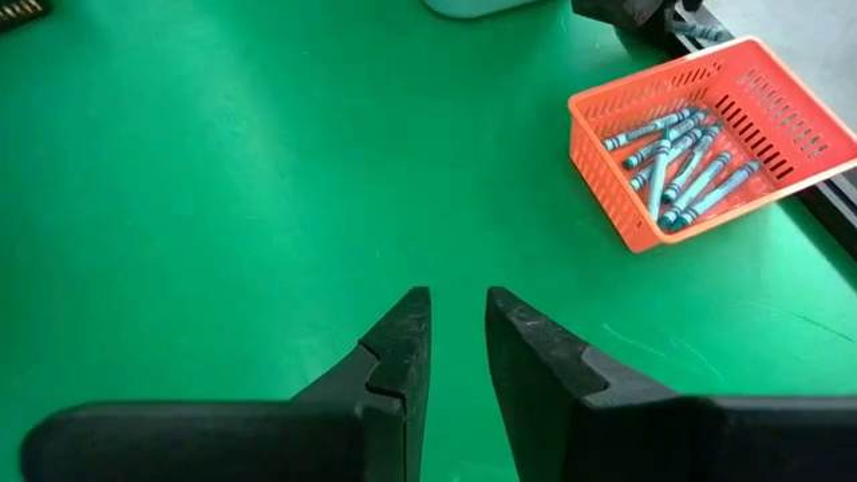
Which side of the blue crayon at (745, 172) do I nudge, right or left, so it ends up farther from the middle of the image?
[A] right
[B] left
[B] left
Does the blue crayon come before or after the image centre in a left-to-right scan?
[A] before
[B] after
[B] after
